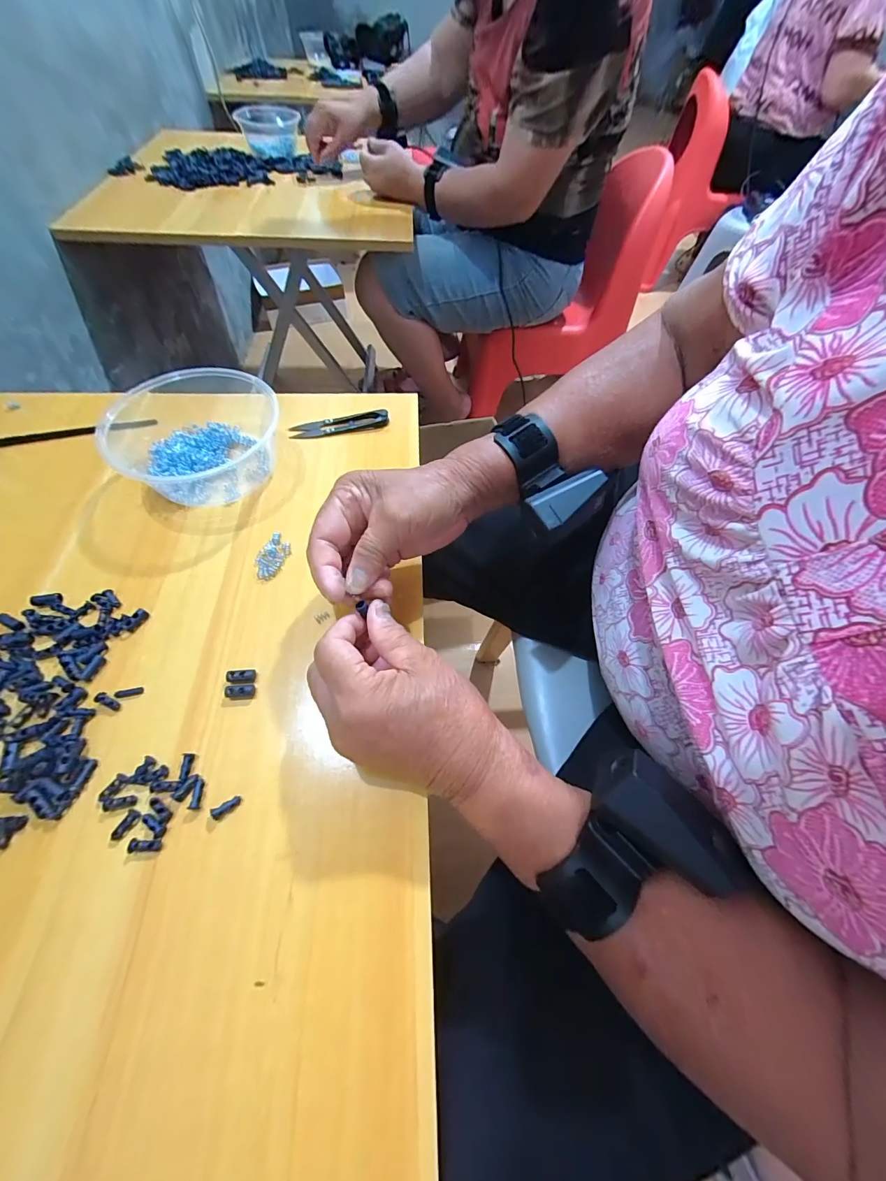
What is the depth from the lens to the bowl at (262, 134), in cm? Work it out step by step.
Opposite edges: (232, 117), (301, 117)
Physical size across the view ≈ 14.5 cm
Size in pixels = 301 - 232 = 69 px
Focal length ≈ 400 px
Distance = focal length * physical size / size in pixels = 400 * 14.5 / 69 = 84.1 cm
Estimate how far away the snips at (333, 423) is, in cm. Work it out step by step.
Opposite edges: (290, 435), (389, 417)
Physical size across the view ≈ 10.6 cm
Size in pixels = sqrt((389 - 290)^2 + (435 - 417)^2) = 101 px
Distance = focal length * physical size / size in pixels = 400 * 10.6 / 101 = 42.0 cm
